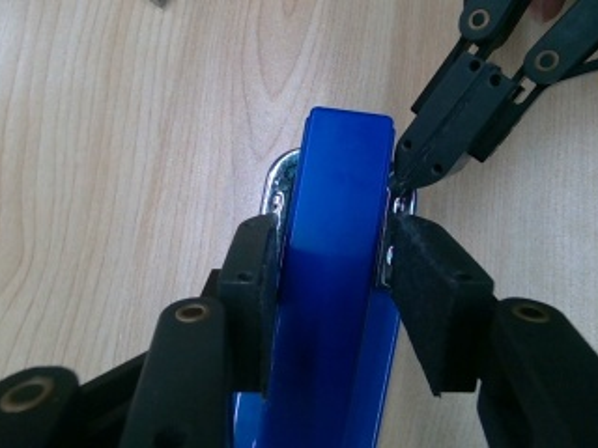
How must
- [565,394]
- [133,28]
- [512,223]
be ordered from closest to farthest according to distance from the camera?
[565,394] → [512,223] → [133,28]

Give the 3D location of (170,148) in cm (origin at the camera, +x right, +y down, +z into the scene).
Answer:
(-5.4, -3.2, 17.0)

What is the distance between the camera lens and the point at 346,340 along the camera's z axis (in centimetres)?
8.8

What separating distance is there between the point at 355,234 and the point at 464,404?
9.5 cm

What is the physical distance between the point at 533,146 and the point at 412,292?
0.375ft

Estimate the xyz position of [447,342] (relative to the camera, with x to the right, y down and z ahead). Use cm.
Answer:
(2.5, 2.0, 6.9)

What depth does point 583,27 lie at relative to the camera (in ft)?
0.310

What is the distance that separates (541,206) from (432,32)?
0.277 feet

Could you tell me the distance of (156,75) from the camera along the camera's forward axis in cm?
17.7

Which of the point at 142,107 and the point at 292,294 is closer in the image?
the point at 292,294

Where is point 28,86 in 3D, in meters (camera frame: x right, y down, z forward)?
(-0.122, -0.062, 0.180)

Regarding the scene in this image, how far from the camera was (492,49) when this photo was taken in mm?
111

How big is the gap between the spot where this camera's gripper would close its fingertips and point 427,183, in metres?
0.035

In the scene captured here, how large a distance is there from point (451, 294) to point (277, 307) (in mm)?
38

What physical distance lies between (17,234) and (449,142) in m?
0.170

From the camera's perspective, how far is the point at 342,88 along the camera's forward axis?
0.558ft

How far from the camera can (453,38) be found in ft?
0.563

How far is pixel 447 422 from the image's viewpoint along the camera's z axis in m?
0.144

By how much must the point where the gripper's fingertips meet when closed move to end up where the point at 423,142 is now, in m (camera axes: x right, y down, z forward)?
(0.027, -0.031, 0.002)

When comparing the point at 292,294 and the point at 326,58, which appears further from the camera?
the point at 326,58

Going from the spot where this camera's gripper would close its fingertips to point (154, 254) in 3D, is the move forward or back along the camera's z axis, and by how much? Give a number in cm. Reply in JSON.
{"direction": "forward", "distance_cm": 4.8}

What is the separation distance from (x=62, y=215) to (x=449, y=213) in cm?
15.7

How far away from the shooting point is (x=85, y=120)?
17.5 cm

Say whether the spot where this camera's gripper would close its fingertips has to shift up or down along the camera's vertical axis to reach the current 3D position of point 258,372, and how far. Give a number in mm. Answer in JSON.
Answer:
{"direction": "down", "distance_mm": 19}

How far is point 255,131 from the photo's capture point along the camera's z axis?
16.9cm

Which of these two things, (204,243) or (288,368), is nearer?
(288,368)

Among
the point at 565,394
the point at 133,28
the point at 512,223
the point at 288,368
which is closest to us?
the point at 565,394
